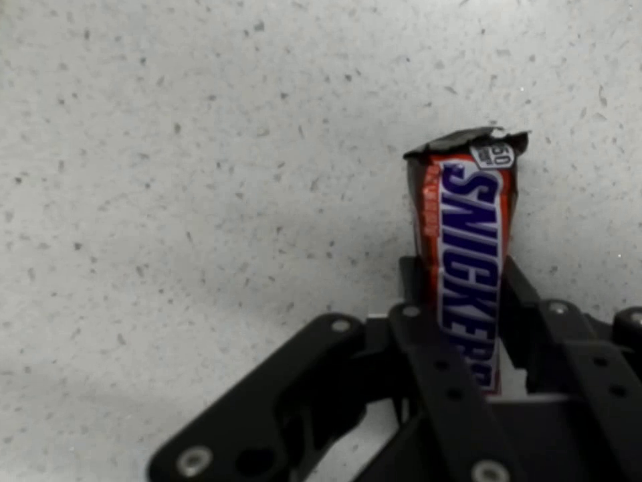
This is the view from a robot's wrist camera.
nearest to cam (pixel x=158, y=422|pixel x=370, y=110)	pixel x=370, y=110
estimated depth of pixel x=290, y=58 (cm)	16
farther target (pixel x=514, y=270, pixel x=253, y=271)	pixel x=253, y=271
range pixel x=253, y=271 to pixel x=577, y=143 (cm)	12
distance from camera to pixel x=604, y=47 (cm)	15
pixel x=577, y=143 range from camera (cm)	16
